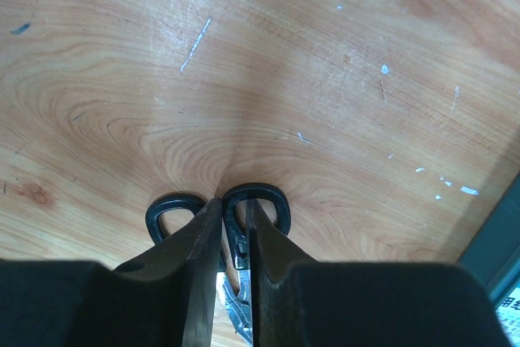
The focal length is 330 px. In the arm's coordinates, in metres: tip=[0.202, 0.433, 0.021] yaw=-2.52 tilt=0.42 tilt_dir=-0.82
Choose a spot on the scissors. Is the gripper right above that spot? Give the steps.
Scissors: pixel (261, 191)
Spot straight below the gripper: (233, 206)
Gap right in the image ≈ 0.014 m
Gap up in the image ≈ 0.009 m
Image right, in the arm's axes = (cos(yaw), sin(yaw)) = (cos(-2.52), sin(-2.52)) = (-0.813, -0.582)
Image up, in the arm's axes = (-sin(yaw), cos(yaw)) = (0.582, -0.813)
Move = gap right × image right + gap up × image up = 0.014 × (-0.813, -0.582) + 0.009 × (0.582, -0.813) = (-0.006, -0.015) m
Goal = tip + move = (0.202, 0.433) + (-0.006, -0.015) = (0.196, 0.418) m
Length of the move = √((-0.006)² + (-0.015)²) = 0.016 m
Lined up (within 0.02 m)? 0.016 < 0.02, so yes
